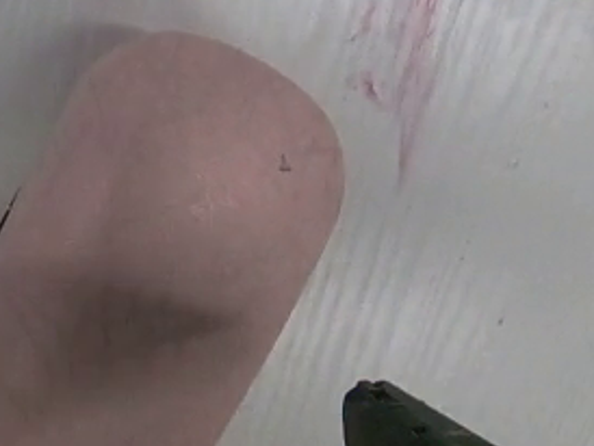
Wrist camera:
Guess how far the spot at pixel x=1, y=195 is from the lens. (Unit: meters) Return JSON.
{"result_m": 0.182}
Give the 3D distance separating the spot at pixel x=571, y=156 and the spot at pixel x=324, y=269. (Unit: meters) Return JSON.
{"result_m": 0.067}
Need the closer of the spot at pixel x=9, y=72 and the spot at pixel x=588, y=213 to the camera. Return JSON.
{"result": "spot at pixel x=9, y=72"}
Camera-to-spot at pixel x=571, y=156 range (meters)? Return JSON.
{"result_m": 0.225}
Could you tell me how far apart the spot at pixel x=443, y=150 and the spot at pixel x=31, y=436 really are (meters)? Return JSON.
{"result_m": 0.117}
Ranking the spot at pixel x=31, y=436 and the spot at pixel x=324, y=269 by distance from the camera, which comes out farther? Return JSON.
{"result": "spot at pixel x=324, y=269"}
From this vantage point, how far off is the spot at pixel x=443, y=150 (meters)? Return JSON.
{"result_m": 0.213}
